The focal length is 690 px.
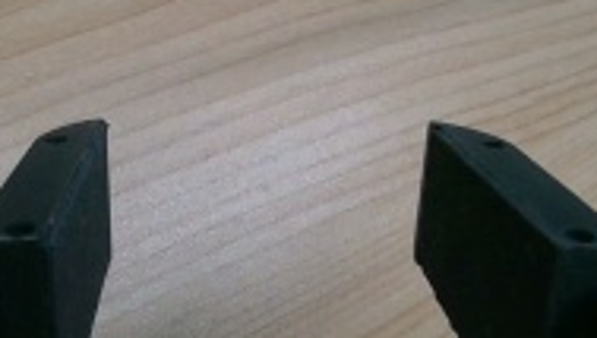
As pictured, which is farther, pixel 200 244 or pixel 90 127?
pixel 200 244

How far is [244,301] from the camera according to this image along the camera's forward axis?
0.451ft

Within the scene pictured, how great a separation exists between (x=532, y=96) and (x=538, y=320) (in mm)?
133

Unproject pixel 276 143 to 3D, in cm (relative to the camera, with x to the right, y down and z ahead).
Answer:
(-0.6, -0.6, 16.1)

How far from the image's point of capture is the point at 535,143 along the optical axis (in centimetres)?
18.9

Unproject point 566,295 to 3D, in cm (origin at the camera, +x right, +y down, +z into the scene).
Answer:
(2.7, 1.3, 7.4)

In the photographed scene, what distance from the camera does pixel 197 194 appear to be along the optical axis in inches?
5.78

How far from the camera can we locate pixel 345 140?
16.8 centimetres

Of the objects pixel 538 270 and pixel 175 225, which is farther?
pixel 175 225

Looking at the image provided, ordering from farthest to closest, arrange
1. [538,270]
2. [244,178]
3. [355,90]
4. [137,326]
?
[355,90]
[244,178]
[137,326]
[538,270]

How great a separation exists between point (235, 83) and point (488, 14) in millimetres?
89

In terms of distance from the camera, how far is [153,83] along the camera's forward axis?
159 millimetres

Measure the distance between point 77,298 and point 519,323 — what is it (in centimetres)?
5.0

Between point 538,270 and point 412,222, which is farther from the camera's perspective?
point 412,222

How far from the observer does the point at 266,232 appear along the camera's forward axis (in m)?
0.15

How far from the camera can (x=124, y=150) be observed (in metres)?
0.15

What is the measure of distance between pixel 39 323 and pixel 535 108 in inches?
6.26

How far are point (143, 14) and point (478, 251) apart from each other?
11.3 cm

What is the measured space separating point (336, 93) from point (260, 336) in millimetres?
68

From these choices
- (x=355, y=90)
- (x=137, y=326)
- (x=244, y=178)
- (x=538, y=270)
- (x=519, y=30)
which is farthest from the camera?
(x=519, y=30)

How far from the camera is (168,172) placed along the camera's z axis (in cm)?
14.8

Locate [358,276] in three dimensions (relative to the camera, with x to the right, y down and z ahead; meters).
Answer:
(0.012, 0.022, 0.149)

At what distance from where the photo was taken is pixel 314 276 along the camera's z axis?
0.478ft
